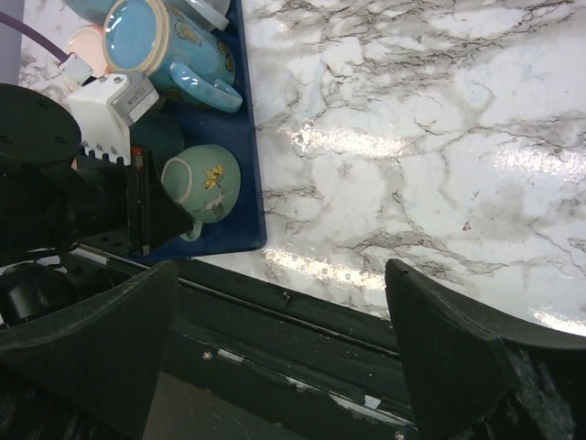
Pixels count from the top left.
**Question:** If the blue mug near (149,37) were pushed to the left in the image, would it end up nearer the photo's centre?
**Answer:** No.

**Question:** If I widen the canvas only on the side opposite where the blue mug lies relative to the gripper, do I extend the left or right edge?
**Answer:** Right.

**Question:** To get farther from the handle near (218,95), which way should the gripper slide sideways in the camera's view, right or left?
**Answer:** Right.

